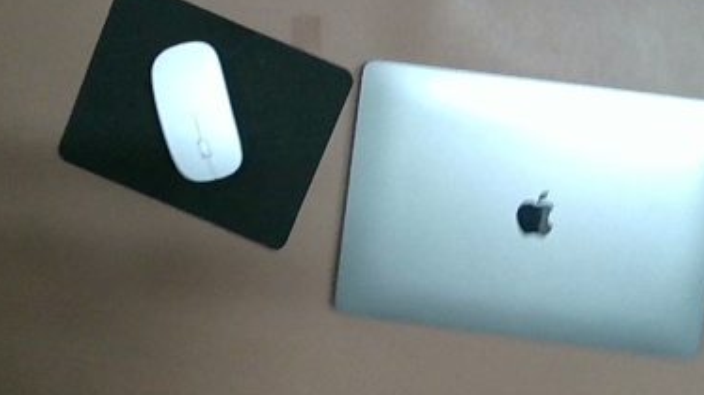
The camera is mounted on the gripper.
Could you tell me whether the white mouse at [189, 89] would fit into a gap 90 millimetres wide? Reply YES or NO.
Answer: YES
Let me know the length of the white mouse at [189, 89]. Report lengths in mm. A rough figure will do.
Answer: about 109 millimetres
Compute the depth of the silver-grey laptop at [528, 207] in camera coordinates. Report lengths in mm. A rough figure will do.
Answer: about 587 millimetres
